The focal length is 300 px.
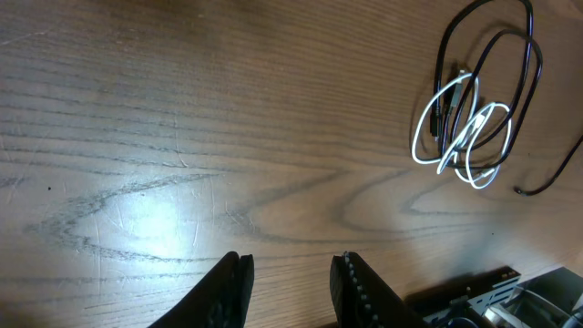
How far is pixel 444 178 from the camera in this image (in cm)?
33.9

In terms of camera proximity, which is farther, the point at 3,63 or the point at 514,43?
the point at 514,43

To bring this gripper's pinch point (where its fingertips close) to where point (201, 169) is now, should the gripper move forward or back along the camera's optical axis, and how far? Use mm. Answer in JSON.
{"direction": "forward", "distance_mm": 106}

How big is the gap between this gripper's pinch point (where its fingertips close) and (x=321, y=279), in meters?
0.23

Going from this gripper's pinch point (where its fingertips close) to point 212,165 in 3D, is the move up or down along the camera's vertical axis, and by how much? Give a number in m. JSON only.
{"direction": "up", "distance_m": 0.033}

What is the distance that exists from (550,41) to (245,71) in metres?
0.36

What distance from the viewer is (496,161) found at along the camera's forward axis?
0.38 meters

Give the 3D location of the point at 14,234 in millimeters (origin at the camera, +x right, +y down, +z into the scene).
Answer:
(-158, 40, 165)

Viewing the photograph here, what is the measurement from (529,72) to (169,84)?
0.39m

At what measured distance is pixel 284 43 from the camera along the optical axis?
19.5cm

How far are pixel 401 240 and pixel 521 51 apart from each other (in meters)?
0.24

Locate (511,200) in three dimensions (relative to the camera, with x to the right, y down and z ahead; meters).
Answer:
(0.330, 0.055, 0.445)

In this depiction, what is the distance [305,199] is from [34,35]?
19.9 cm

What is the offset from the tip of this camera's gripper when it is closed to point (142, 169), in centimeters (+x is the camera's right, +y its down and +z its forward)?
(-9.3, -3.1, 8.8)

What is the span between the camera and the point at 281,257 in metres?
0.27

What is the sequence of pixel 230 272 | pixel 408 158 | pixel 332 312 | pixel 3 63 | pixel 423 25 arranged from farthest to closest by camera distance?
pixel 332 312, pixel 408 158, pixel 423 25, pixel 3 63, pixel 230 272

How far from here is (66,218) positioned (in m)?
0.17

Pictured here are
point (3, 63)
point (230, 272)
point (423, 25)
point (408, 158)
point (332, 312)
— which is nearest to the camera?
point (230, 272)

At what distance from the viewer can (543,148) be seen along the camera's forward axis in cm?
42.7

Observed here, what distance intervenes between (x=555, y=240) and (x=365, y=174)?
2.017 ft

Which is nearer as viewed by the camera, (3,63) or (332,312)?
(3,63)

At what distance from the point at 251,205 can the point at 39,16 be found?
0.534 feet

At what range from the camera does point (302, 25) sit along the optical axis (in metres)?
0.20

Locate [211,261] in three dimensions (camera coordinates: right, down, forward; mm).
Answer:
(-65, 77, 234)

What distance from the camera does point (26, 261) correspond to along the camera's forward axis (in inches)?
6.83

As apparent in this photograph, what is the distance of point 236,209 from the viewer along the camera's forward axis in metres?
0.23

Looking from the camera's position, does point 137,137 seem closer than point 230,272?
No
